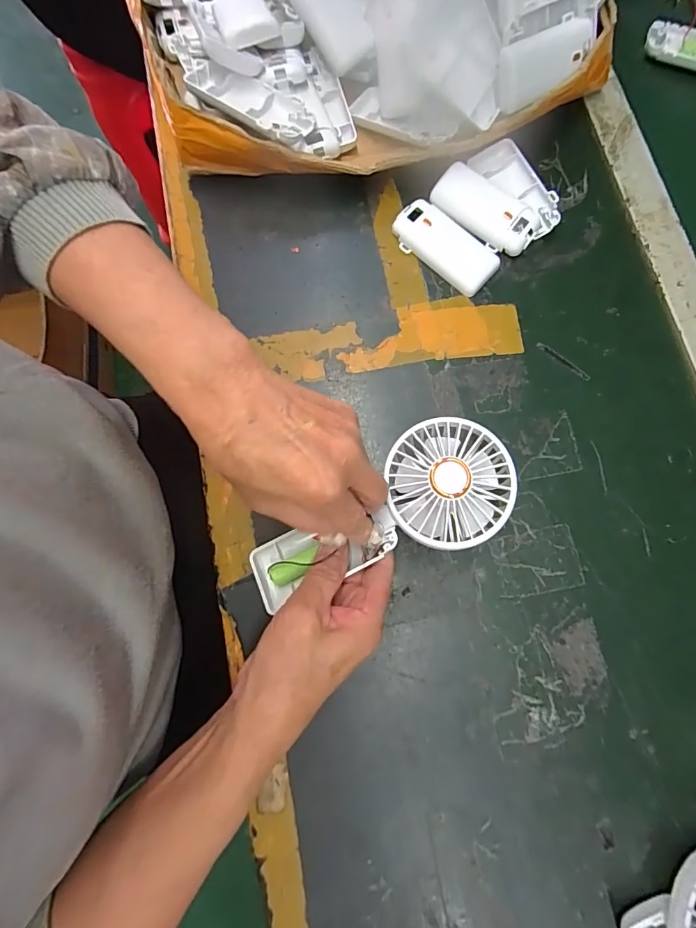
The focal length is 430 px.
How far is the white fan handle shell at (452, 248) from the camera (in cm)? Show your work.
Edges: (398, 213), (488, 281)
True size ~ 9.7 cm
Size in pixels = sqrt((488 - 398)**2 + (281 - 213)**2) = 113 px
Depth = focal length * true size / size in pixels = 430 * 9.7 / 113 = 36.9 cm
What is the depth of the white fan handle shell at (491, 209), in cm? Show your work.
Edges: (441, 177), (531, 241)
True size ~ 9.6 cm
Size in pixels = sqrt((531 - 441)**2 + (241 - 177)**2) = 110 px
Depth = focal length * true size / size in pixels = 430 * 9.6 / 110 = 37.5 cm
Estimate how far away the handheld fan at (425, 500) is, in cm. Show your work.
Edges: (249, 556), (514, 465)
True size ~ 19.0 cm
Size in pixels = sqrt((514 - 249)**2 + (556 - 465)**2) = 280 px
Depth = focal length * true size / size in pixels = 430 * 19.0 / 280 = 29.2 cm
